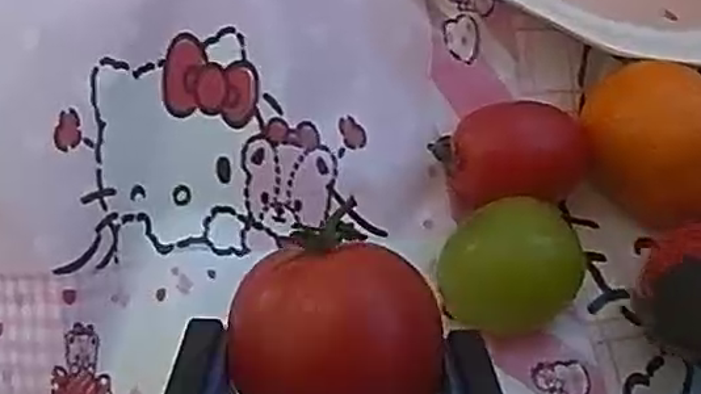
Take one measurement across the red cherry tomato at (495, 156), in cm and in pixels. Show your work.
True size ≈ 3.7 cm
Opposite edges: (443, 162), (588, 147)
Apparent size = √((588 − 443)² + (162 − 147)²) = 146 px
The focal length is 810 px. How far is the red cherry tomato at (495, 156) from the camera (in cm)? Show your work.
Distance = focal length × true size / apparent size = 810 × 3.7 / 146 = 20.5 cm
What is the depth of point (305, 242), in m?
0.118
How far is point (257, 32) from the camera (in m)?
0.195
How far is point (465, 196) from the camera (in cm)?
19.5
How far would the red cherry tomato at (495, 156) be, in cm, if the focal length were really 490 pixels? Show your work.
Distance = focal length × true size / apparent size = 490 × 3.7 / 146 = 12.4 cm
